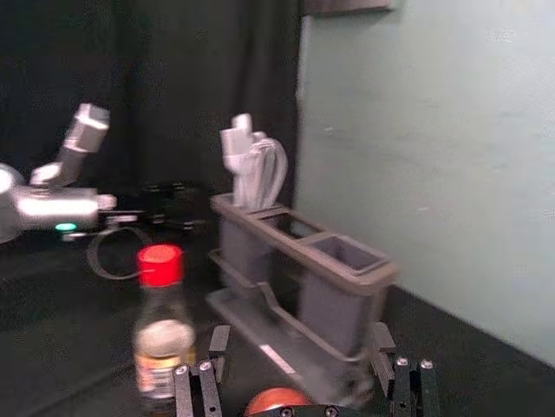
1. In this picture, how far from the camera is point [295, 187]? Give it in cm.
111.9 centimetres
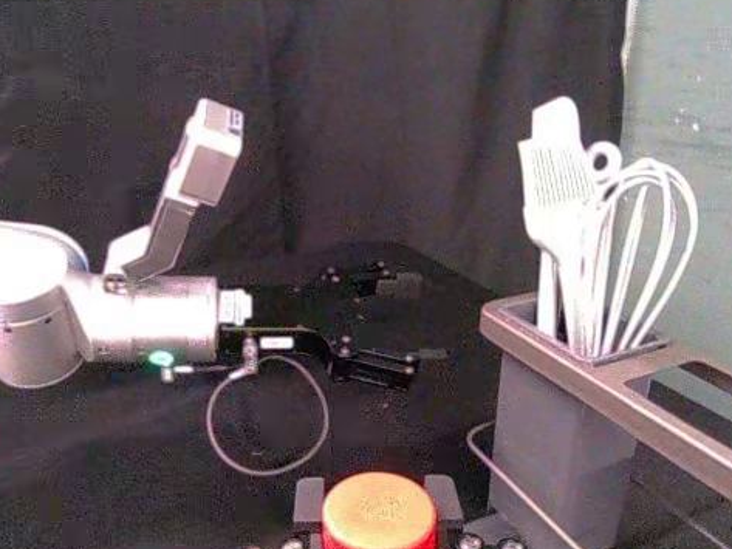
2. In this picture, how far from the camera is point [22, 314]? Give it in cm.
34.2 centimetres
